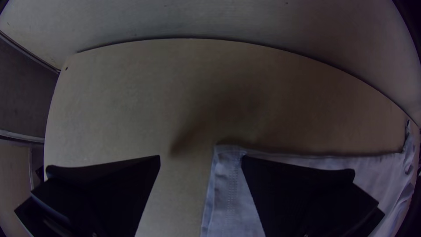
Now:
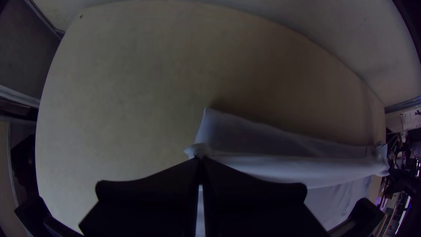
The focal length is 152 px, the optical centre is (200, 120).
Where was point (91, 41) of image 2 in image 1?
[73, 110]
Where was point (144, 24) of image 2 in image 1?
[126, 89]
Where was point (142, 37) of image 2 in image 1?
[123, 117]
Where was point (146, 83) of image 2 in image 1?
hidden
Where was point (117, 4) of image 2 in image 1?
[98, 49]
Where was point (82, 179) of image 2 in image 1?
out of view
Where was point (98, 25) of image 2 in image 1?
[78, 84]
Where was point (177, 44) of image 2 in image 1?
[171, 132]
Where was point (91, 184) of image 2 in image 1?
out of view
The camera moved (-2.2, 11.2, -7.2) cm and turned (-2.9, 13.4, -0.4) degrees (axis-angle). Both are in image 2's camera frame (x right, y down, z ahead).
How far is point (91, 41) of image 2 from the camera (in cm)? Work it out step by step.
In image 1: (73, 110)
Lens distortion: too large to triangulate
Depth by eye ≈ 18.0 cm
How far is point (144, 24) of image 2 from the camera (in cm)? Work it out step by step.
In image 1: (126, 89)
Lens distortion: too large to triangulate
Depth by eye ≈ 19.3 cm
